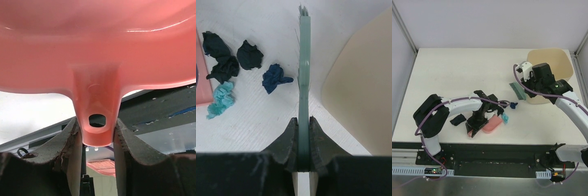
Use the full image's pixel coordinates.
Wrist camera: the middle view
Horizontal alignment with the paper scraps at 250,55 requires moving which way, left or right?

Hmm, left.

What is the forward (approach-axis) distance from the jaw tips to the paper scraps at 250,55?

About 0.161 m along the axis.

